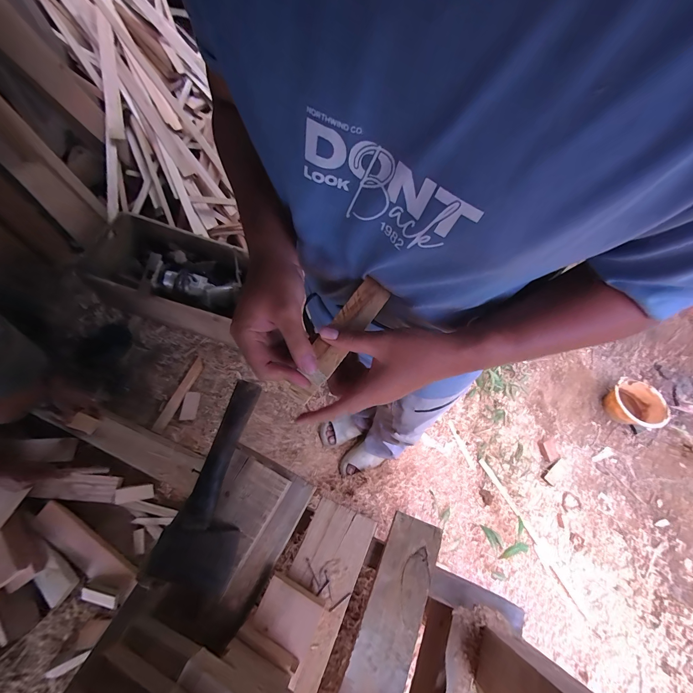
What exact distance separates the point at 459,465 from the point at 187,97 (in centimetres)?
215.0

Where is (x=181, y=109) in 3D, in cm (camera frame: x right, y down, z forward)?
(-78.0, -111.7, 143.6)

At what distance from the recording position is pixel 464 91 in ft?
0.552

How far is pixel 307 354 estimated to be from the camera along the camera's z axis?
0.301 meters

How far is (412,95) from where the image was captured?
0.180 m

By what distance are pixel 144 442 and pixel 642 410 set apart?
2346 mm

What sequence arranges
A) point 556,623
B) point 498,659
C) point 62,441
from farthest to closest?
point 556,623, point 62,441, point 498,659

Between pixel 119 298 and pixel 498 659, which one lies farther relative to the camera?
pixel 119 298

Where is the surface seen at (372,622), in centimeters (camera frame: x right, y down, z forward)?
(3.5, 37.4, 41.2)

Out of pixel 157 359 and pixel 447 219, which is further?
pixel 157 359

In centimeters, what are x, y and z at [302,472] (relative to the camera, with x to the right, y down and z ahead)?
(-16.2, 46.4, 112.3)

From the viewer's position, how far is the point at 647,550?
1.395 meters

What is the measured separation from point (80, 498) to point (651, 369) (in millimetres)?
2757

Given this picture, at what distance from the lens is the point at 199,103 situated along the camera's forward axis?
1.449 metres

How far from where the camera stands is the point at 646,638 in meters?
1.262

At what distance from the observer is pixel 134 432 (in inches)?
44.24

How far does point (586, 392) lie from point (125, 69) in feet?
9.281

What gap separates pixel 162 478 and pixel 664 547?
215.2 cm

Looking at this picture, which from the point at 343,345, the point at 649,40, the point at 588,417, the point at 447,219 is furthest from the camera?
the point at 588,417

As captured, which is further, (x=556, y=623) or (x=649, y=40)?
(x=556, y=623)

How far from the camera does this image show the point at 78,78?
1433 millimetres

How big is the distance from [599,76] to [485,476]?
1.554m

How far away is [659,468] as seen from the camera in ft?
5.039
